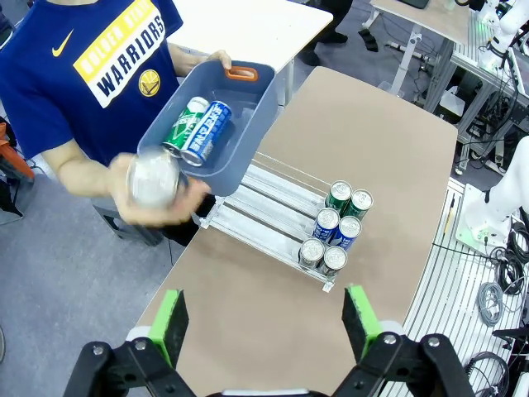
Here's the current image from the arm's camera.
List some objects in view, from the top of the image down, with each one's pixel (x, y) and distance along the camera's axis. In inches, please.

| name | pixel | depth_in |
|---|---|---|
| white table | [271, 32] | 46.4 |
| green can | [180, 131] | 22.0 |
| blue can | [200, 143] | 21.6 |
| green can | [339, 196] | 26.3 |
| green can | [361, 201] | 26.0 |
| white metal rack | [271, 213] | 31.5 |
| blue can | [327, 220] | 25.3 |
| blue can | [350, 227] | 24.9 |

